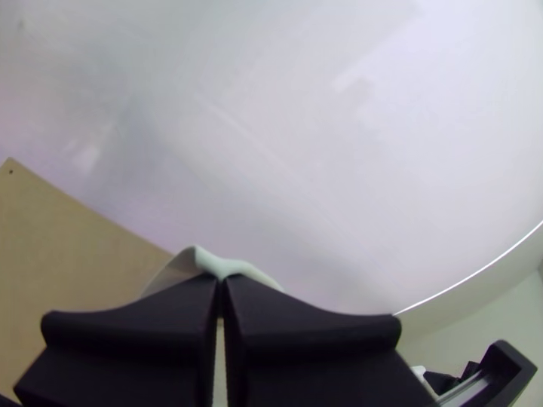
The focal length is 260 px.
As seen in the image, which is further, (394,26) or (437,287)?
(437,287)

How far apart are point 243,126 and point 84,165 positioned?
1.162 feet

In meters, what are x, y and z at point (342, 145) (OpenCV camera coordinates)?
(0.136, -0.109, 0.472)

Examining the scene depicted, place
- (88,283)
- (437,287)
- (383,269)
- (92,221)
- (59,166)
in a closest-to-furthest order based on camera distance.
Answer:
(88,283)
(92,221)
(59,166)
(383,269)
(437,287)

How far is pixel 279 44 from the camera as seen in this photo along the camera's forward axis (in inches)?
13.41

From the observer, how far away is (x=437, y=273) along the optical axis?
866mm

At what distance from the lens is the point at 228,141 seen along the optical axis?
0.454 m

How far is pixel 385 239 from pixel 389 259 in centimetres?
12.2

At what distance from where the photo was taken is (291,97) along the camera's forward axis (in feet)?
1.327

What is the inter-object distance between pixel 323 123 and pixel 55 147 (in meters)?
0.549

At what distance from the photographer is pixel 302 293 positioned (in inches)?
34.03

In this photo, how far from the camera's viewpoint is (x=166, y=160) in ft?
1.541

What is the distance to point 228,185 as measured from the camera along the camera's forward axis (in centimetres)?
52.2

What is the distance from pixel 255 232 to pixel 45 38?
2.050 ft

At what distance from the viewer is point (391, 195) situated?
22.34 inches

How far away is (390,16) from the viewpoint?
0.992ft

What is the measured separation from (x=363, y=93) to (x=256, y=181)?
0.884ft

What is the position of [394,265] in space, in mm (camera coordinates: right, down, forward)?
(421, 200, 786)

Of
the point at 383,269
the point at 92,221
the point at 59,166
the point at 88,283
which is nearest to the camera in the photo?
the point at 88,283

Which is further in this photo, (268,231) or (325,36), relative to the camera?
(268,231)

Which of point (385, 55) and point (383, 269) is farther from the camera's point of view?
point (383, 269)

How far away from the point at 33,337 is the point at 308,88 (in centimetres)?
55.3

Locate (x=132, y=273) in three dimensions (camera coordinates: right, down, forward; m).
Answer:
(-0.229, 0.119, 0.379)
